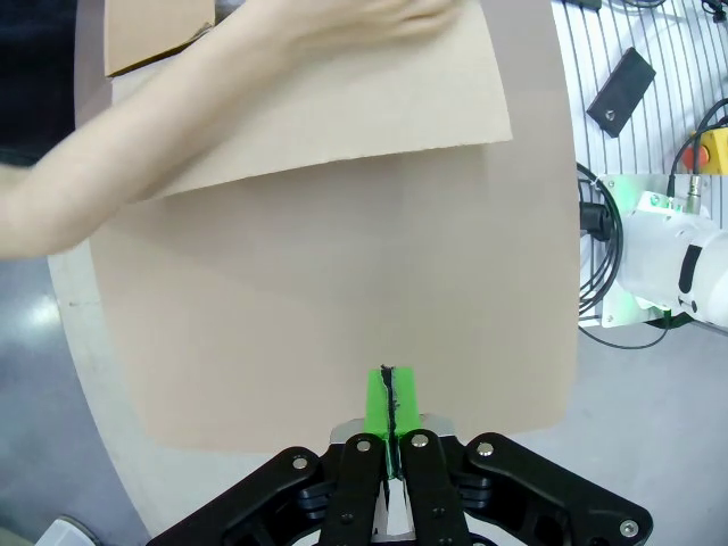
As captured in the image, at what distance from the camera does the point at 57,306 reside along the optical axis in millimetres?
1465

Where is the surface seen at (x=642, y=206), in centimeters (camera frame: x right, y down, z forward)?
(41.9, -10.6, 50.7)

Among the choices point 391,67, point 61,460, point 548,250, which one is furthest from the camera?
point 61,460

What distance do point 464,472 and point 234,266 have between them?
39.3cm

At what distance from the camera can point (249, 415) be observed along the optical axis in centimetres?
49.3

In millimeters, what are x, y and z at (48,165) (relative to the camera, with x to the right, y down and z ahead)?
(-238, -85, 240)

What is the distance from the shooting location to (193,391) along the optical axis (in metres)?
0.49

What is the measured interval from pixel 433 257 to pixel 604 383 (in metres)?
1.08

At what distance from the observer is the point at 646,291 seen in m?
0.48

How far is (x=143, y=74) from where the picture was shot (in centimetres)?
30.5

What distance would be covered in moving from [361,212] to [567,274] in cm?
24.2

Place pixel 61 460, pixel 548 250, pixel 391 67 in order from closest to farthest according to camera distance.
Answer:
pixel 391 67
pixel 548 250
pixel 61 460

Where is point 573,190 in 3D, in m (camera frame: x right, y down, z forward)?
(0.234, -0.096, 0.405)

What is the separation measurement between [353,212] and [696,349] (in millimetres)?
1410

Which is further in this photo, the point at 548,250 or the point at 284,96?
the point at 548,250

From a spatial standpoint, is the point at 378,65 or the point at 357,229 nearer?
the point at 378,65

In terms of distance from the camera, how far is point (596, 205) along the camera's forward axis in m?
0.51

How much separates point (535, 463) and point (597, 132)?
1.925 feet

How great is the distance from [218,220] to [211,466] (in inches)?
59.73

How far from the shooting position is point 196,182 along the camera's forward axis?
30.8 cm

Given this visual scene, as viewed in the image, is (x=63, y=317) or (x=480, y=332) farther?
(x=63, y=317)

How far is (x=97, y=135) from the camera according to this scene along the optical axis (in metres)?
0.24

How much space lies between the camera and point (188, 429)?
507 millimetres
